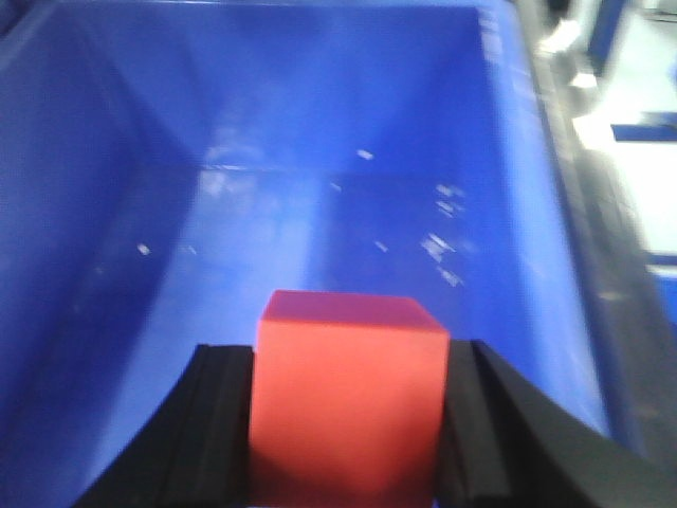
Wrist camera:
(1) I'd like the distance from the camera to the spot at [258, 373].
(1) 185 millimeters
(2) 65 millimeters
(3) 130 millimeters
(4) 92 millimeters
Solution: 4
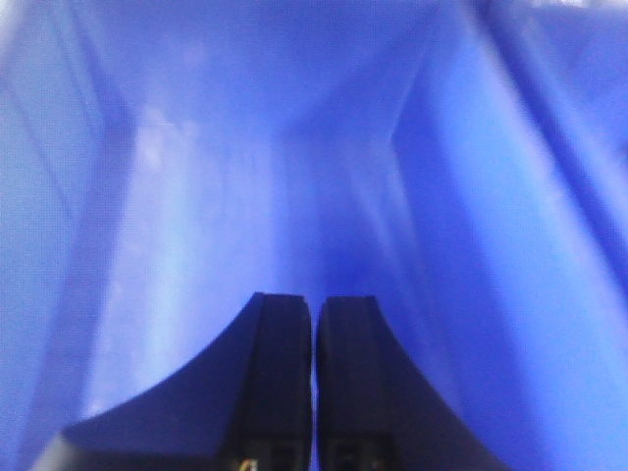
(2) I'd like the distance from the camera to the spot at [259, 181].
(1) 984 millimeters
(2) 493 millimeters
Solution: 2
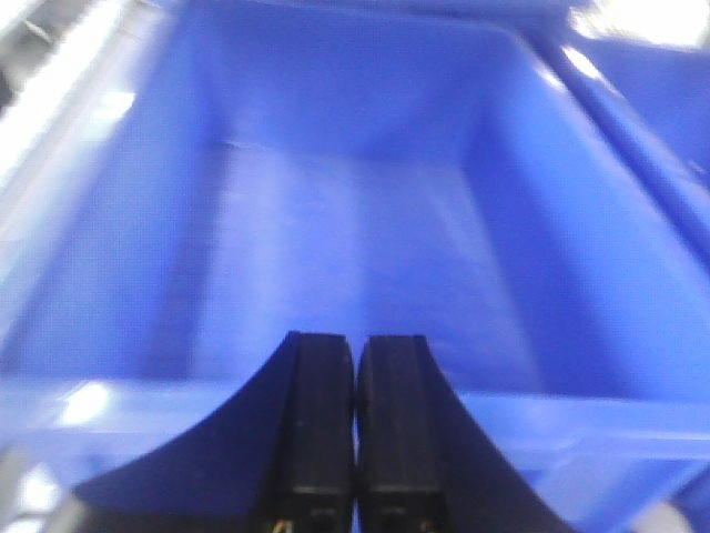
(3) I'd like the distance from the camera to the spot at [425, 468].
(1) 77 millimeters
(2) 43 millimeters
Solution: 1
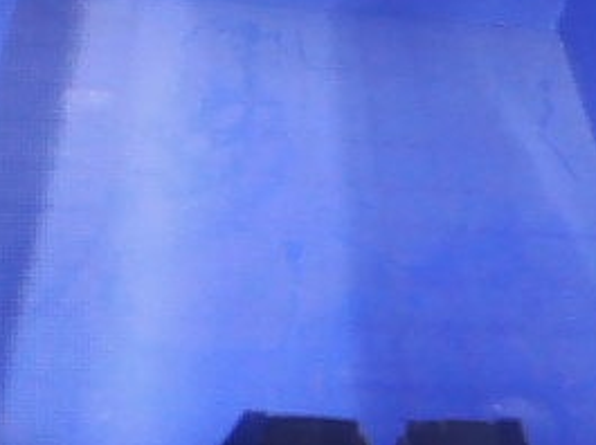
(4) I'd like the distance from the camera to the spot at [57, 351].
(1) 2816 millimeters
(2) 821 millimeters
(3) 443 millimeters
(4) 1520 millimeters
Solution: 3
